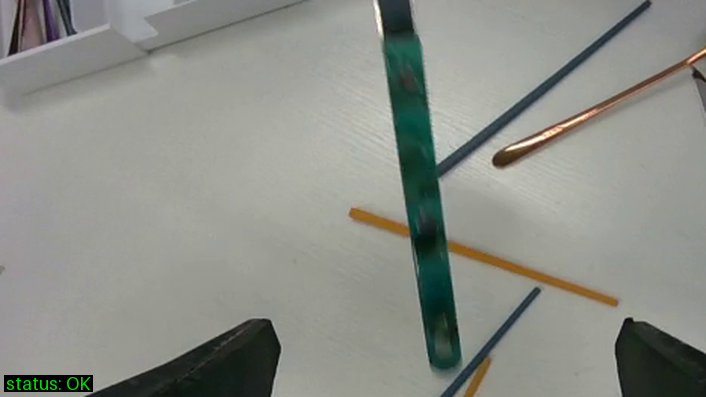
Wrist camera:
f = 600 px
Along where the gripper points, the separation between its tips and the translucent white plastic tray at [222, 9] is 13.4 inches.
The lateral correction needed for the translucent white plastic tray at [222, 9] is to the left.
